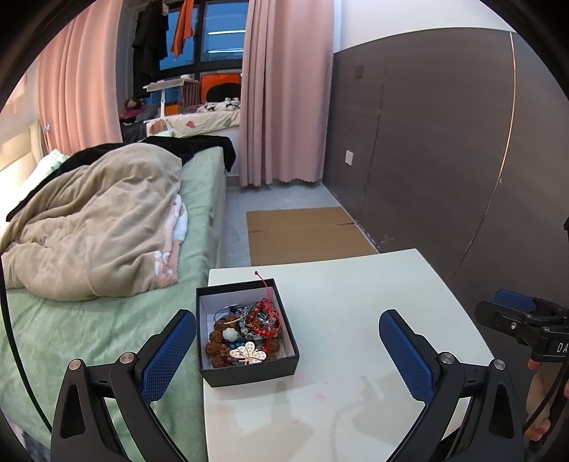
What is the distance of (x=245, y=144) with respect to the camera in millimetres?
1449

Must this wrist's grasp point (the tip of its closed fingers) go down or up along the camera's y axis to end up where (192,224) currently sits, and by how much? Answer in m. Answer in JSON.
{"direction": "up", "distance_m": 0.092}

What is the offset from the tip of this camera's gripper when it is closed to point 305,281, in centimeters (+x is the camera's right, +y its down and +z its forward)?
(3.3, 2.3, 23.5)

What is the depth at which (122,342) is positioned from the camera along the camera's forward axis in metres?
0.239

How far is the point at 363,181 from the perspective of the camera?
122.0 centimetres

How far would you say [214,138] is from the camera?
1149 millimetres

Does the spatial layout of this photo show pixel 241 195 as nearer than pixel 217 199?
No

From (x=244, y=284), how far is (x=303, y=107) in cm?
155.3

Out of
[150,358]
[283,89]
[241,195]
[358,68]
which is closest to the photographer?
[150,358]

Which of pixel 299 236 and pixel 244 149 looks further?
pixel 244 149

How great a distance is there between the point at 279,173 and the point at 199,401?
1700mm

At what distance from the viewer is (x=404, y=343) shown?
3.02 inches

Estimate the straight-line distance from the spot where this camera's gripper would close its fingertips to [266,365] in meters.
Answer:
0.111

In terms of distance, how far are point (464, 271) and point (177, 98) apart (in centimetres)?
265.1

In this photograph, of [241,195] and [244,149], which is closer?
[244,149]

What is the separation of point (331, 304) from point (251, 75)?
5.011 ft

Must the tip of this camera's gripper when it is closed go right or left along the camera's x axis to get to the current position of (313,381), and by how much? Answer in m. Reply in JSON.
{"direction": "right", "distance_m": 0.034}

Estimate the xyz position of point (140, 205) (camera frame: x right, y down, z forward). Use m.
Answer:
(-0.347, -0.100, 0.431)

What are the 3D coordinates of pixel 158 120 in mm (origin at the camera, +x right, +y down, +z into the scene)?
(-1001, -994, 1288)

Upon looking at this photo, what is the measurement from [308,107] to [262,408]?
66.89 inches

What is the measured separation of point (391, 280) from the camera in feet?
1.212

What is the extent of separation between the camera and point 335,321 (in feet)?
0.995

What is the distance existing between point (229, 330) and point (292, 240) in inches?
38.60

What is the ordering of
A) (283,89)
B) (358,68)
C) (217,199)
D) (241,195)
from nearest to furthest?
1. (217,199)
2. (358,68)
3. (283,89)
4. (241,195)

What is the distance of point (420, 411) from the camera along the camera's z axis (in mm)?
180

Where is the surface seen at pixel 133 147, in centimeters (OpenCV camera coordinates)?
(-49.7, -32.5, 53.0)

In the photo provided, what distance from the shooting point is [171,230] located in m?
0.432
